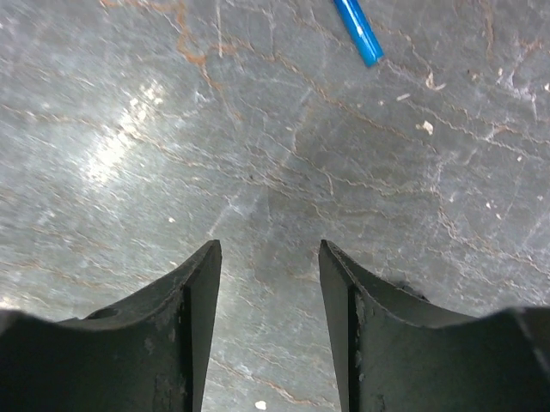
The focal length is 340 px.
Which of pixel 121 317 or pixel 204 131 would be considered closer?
pixel 121 317

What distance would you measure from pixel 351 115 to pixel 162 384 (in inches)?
6.32

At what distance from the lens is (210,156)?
184 millimetres

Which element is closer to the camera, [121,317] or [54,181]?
[121,317]

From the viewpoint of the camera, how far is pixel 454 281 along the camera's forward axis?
0.214 metres

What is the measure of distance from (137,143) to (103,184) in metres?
0.029

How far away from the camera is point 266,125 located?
0.183m

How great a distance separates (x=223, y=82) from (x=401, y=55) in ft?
0.324

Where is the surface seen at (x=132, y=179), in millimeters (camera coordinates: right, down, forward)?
(-77, -15, 182)

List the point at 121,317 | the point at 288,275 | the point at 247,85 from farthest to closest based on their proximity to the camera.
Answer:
the point at 288,275 → the point at 247,85 → the point at 121,317

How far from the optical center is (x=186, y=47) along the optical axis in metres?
0.171

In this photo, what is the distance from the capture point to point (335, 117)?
0.186 meters

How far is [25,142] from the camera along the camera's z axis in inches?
6.81

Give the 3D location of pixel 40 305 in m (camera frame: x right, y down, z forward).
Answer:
(-0.134, 0.057, 0.191)

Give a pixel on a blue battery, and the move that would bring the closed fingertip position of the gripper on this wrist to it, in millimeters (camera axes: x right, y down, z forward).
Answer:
[357, 29], offset (45, -108, 20)

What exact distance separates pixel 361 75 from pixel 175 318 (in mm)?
160

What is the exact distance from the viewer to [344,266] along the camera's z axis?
108 millimetres

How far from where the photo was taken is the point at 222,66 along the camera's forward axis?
175 mm
